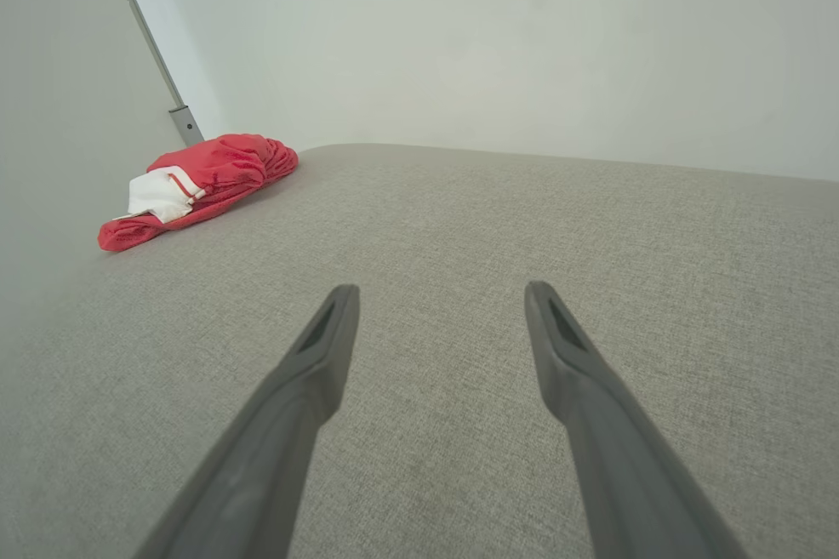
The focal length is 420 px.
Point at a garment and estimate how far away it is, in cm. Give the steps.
Pixel: (197, 184)
Edges: (127, 208), (292, 149)
Span in pixels = √((292 - 127)² + (208 - 149)²) = 175 px
Real span ≈ 18.5 cm
Depth = focal length × real span / span in pixels = 420 × 18.5 / 175 = 44.4 cm
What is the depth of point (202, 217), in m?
0.416
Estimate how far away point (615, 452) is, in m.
0.067
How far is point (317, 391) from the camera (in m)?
0.084
